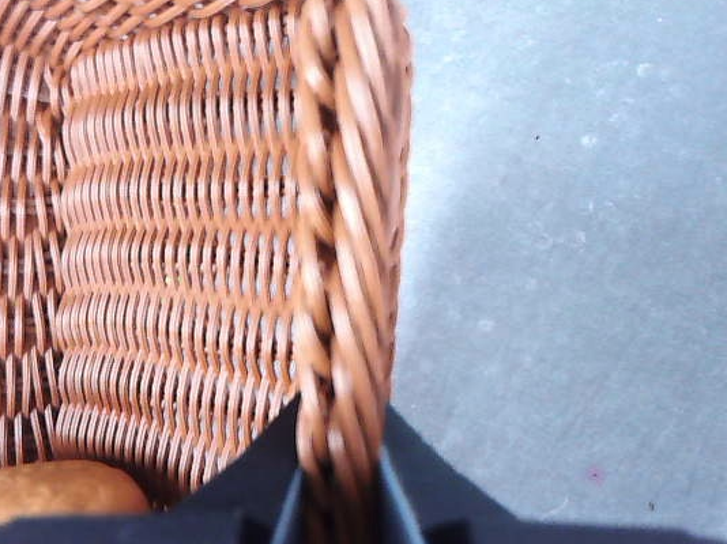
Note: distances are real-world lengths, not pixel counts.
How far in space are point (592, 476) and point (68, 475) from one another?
338 millimetres

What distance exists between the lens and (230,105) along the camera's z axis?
0.640ft

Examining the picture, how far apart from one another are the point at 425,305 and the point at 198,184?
301 mm

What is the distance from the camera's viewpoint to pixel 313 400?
0.09 metres

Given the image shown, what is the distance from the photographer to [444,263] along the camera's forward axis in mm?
490

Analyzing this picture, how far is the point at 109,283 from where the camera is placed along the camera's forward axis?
0.703ft

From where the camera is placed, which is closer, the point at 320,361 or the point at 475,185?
the point at 320,361

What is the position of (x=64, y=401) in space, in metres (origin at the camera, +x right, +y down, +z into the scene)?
(-0.109, 0.048, 0.221)

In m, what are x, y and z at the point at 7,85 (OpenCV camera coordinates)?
(-0.124, -0.065, 0.212)

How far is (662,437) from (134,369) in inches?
13.74

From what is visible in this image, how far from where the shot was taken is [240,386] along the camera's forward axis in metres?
0.18

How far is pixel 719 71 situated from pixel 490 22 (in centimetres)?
19.8

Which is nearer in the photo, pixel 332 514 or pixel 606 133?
pixel 332 514

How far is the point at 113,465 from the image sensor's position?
20.6 centimetres

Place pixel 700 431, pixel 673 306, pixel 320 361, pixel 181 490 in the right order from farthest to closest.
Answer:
pixel 673 306 → pixel 700 431 → pixel 181 490 → pixel 320 361

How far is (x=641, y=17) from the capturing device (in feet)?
1.81

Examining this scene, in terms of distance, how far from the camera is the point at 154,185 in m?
0.21

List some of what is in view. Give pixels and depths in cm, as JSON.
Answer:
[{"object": "brown wicker basket", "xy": [170, 229], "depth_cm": 20.5}, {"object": "brown potato", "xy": [15, 502], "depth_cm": 16.3}]
